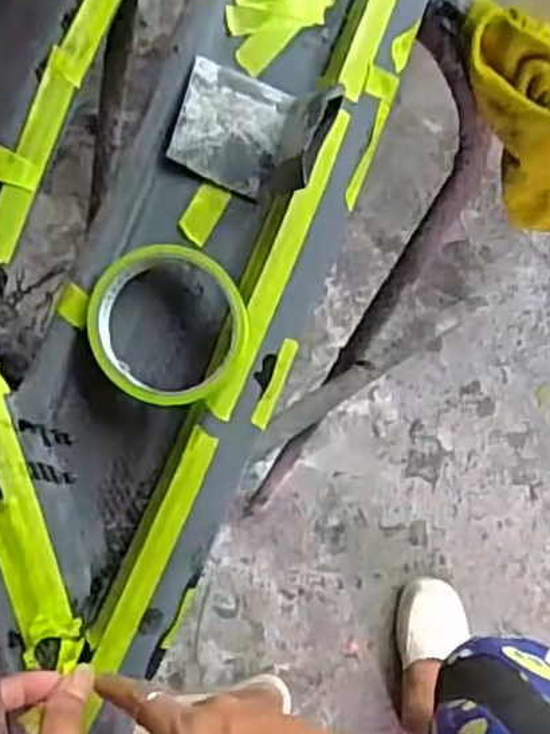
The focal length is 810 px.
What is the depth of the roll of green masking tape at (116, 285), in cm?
46.0
